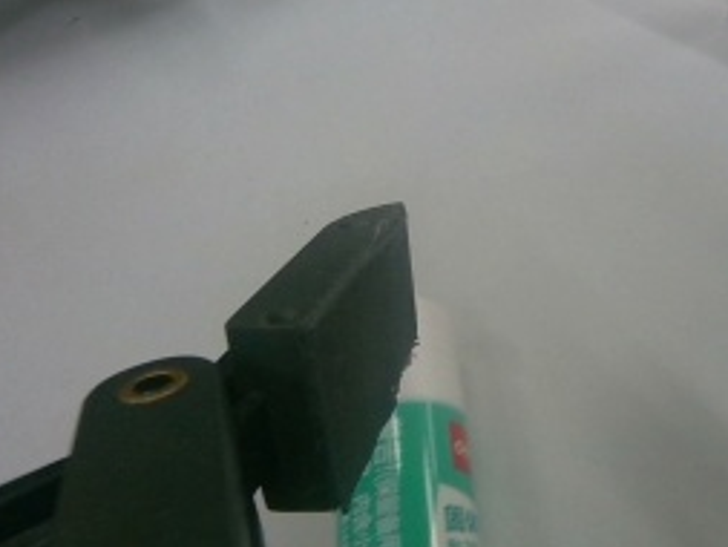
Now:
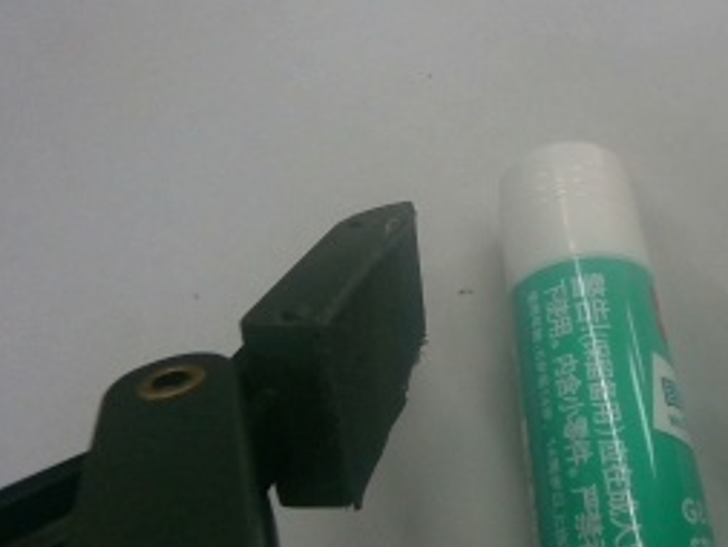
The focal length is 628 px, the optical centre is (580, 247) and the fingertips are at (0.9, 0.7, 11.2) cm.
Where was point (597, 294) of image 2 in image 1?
[394, 437]
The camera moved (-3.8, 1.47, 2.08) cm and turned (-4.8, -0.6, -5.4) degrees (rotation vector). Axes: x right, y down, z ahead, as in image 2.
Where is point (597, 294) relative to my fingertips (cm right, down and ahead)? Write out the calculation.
Same point in image 1: (394, 437)
Lens distortion: small
Without the rotation = (394, 437) rotated by (4.8, 0.6, 5.4) degrees = (391, 363)
Shift in x = 391 - 597 = -206 px
Pixels from centre = 391 - 580 = -189 px
Depth = (focal length * move right - pixels from centre * move ahead) / shift = (628 * (-3.8) - (-189) * 2.08) / (-206) = (-2386.4 - (-393.12)) / (-206) = -1993.28 / (-206) = 9.7 cm
Right of the camera = (x - centre x) * depth / focal length = (597 - 580) * 9.7 / 628 = 0.3 cm
Down from the camera = (y - centre y) * depth / focal length = (294 - 247) * 9.7 / 628 = 0.7 cm
Offset = (right, down, depth) - fingertips = (0.3, 0.7, 9.7) - (0.9, 0.7, 11.2) = (-0.6, 0.0, -1.5) cm
Between the fingers? yes
